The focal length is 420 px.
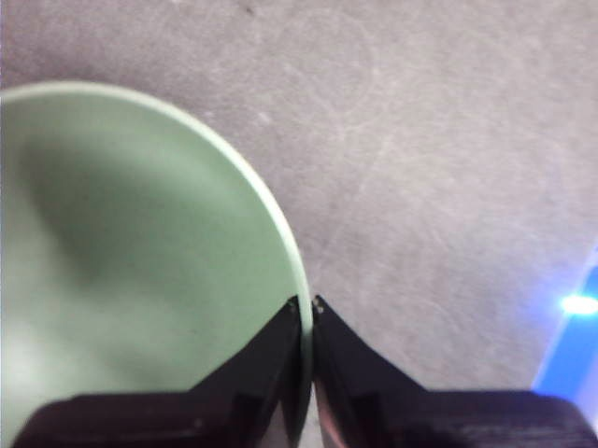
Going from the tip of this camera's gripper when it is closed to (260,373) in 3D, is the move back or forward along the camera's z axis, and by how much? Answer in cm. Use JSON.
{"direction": "back", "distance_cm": 4.7}

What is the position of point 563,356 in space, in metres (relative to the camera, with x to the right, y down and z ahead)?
(0.154, 0.078, 0.254)

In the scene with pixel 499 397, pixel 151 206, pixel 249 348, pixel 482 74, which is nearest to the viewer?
pixel 499 397

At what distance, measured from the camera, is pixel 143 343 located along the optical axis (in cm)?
17.5

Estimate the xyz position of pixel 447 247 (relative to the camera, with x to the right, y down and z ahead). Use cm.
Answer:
(8.4, 1.4, 25.5)

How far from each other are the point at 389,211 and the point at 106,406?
21.5 centimetres

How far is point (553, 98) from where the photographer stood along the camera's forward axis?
0.270 meters

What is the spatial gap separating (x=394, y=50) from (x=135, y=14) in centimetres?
15.9

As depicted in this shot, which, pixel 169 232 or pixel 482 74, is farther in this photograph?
pixel 482 74

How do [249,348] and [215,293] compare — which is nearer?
[249,348]

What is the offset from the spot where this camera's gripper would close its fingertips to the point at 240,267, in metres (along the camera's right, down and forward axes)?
(-0.025, -0.010, 0.030)

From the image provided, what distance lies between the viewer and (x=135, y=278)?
176mm

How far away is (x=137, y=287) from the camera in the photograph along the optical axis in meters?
0.176

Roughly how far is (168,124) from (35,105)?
1.64 inches

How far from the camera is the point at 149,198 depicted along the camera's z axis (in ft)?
0.544

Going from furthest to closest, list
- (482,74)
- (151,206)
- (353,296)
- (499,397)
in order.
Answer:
(482,74), (353,296), (151,206), (499,397)

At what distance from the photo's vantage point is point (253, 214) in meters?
0.152

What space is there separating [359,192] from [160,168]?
0.422 ft

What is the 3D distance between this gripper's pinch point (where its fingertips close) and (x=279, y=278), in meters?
0.020

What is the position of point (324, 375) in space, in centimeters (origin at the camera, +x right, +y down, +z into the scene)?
(0.4, 3.5, 9.9)

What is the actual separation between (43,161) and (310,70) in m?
0.161

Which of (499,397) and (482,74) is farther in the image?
(482,74)

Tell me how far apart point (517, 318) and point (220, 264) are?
7.31 inches

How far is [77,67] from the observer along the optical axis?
251 millimetres

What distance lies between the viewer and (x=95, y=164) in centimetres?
15.9

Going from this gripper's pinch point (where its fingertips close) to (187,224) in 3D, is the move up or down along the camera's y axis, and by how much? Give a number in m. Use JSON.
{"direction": "up", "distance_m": 0.027}

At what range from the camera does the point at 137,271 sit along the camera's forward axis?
0.576 ft
